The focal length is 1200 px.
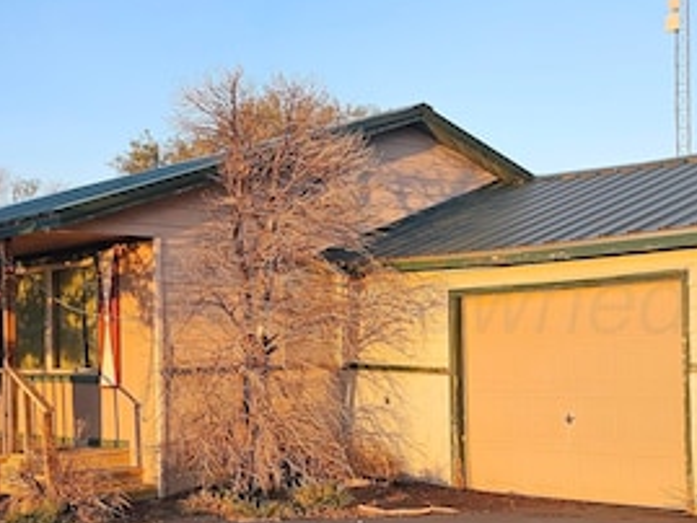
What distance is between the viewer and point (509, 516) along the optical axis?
1073 centimetres

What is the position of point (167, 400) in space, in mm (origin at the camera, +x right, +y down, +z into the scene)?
(-1794, 1374, 11878)

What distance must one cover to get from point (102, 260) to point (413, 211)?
4100 mm

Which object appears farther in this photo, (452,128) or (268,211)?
(452,128)

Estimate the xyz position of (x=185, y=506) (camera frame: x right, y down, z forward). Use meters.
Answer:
(-1.54, 2.31, 11.25)

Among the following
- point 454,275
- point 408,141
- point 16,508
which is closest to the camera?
point 16,508

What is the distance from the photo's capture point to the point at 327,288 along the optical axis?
1285cm

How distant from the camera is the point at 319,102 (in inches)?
470

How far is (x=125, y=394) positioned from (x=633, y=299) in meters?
5.01

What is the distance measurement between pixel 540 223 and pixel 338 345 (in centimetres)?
262

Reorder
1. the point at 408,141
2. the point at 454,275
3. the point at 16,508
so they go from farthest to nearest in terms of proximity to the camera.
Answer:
the point at 408,141 → the point at 454,275 → the point at 16,508

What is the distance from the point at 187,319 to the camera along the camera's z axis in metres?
12.0

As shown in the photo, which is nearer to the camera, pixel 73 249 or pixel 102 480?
pixel 102 480

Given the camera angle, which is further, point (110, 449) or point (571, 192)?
point (571, 192)

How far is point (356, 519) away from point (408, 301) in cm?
296

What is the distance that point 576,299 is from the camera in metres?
11.5

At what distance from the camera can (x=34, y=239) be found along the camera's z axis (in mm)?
12572

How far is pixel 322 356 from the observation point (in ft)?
42.8

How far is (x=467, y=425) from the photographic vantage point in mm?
12449

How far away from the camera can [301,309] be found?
39.2 feet

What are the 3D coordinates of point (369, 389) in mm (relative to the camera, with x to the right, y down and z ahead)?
(230, 1424, 13274)

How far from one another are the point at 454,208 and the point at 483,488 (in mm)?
3977

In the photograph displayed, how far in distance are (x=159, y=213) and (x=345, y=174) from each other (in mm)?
1881
